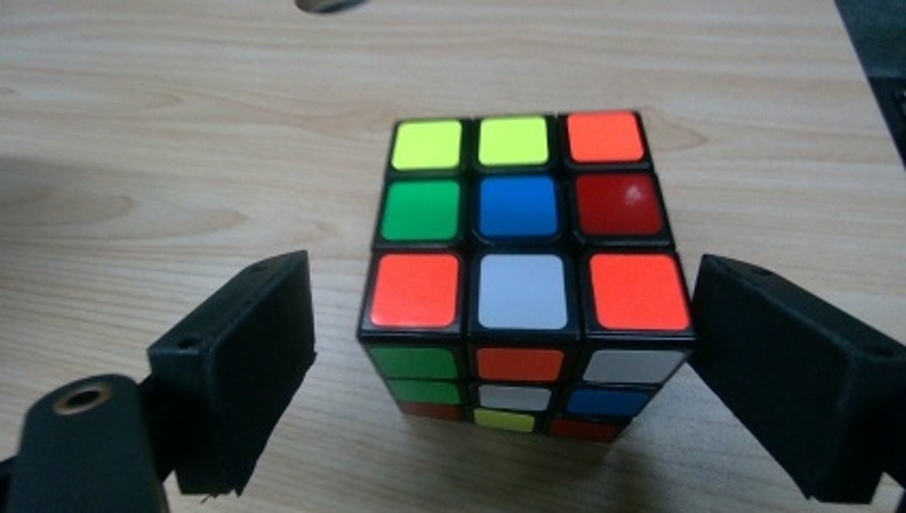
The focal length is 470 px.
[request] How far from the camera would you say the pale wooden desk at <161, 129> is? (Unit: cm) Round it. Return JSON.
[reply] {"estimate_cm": 21}
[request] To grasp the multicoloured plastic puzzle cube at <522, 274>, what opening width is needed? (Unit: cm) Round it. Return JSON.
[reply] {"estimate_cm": 5}
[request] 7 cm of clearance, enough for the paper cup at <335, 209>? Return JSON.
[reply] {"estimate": null}
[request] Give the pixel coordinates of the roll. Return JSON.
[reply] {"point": null}
